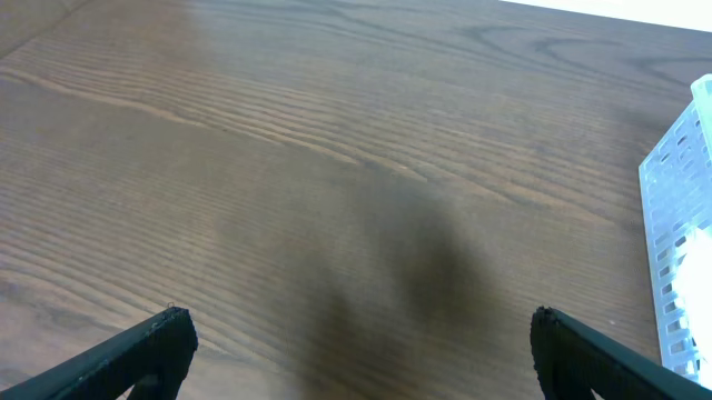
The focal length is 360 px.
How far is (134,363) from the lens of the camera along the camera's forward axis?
0.236 feet

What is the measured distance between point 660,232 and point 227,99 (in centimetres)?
40.6

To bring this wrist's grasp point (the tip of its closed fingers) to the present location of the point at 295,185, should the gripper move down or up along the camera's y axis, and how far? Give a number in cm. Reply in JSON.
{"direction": "up", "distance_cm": 4.8}

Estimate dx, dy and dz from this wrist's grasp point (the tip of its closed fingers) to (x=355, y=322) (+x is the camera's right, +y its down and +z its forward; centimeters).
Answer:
(-0.1, 5.1, 15.4)

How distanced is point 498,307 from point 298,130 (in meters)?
0.237

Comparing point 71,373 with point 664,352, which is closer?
point 71,373

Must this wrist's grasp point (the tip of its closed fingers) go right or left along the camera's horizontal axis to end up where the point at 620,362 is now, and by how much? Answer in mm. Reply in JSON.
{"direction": "right", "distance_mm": 48}

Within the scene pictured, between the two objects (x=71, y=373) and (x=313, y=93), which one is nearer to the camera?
(x=71, y=373)

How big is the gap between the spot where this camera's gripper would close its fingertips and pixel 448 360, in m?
0.168

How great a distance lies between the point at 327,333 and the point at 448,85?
291 mm

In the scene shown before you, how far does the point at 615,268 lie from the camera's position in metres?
0.272

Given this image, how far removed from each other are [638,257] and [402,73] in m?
0.283

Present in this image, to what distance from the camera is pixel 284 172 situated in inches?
12.78

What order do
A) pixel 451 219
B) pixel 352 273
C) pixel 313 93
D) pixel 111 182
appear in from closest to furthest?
pixel 352 273
pixel 451 219
pixel 111 182
pixel 313 93

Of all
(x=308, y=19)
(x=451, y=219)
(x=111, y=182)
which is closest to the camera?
(x=451, y=219)

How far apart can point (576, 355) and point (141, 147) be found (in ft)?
1.237

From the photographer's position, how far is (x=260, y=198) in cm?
30.9

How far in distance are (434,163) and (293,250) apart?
149 mm

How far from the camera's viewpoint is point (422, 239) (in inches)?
11.29

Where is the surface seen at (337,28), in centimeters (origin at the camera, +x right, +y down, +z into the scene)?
(-2.7, -22.1, 46.0)

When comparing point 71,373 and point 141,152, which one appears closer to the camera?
point 71,373

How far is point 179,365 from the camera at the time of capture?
0.090 metres

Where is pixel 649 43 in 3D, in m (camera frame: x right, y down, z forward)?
(0.361, -0.195, 0.443)

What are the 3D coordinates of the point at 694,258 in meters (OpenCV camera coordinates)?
(0.213, 0.036, 0.226)

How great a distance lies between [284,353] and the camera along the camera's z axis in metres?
0.238

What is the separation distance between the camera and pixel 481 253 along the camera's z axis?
0.916 feet

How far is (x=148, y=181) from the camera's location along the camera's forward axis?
1.046 feet
